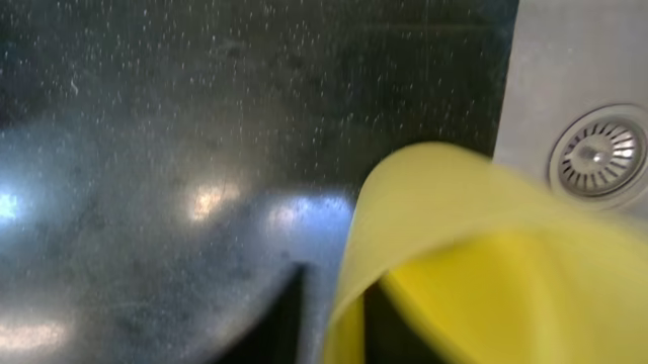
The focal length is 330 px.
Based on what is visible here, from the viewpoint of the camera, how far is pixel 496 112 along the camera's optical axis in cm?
14.4

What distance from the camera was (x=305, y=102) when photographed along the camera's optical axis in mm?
140

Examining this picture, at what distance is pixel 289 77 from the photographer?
0.451 ft

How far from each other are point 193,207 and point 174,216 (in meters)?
0.011

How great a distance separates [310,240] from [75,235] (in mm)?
113

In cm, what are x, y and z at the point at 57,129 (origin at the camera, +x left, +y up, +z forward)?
(11.3, 2.3, 14.2)

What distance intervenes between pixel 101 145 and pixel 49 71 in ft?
0.114

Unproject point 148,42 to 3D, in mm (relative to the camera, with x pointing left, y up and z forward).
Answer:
(69, 57, 133)

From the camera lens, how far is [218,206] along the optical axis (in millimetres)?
153

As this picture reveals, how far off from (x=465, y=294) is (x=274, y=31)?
0.137 metres

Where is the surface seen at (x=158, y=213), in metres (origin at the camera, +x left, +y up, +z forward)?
(0.075, -0.015, 0.154)

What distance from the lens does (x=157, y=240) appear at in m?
0.158

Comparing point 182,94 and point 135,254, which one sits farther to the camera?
point 135,254

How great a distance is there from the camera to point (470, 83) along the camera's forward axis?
0.139 m

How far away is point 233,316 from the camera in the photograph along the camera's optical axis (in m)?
0.171

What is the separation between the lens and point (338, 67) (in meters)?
0.137

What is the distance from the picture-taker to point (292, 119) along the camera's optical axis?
143mm

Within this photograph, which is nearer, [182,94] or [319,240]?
[182,94]

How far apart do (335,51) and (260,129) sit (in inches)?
1.80

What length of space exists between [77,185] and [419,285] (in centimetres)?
16.0

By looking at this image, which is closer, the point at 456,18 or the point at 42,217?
the point at 456,18
